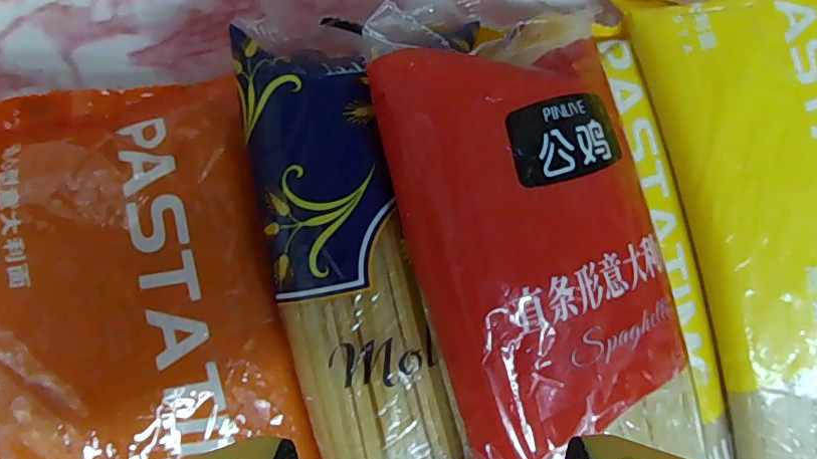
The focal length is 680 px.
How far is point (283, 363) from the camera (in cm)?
16.9
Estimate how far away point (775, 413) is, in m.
0.205
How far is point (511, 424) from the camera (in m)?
0.158
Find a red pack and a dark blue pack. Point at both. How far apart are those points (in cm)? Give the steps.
Red pack: at (528, 237), depth ≈ 16.4 cm
Dark blue pack: at (317, 217), depth ≈ 16.7 cm
Difference across the image ≈ 5.2 cm
Depth difference = 16.7 − 16.4 = 0.3 cm
Total distance = √(difference across the image² + depth difference²) = √(5.2² + 0.3²) = 5.2 cm
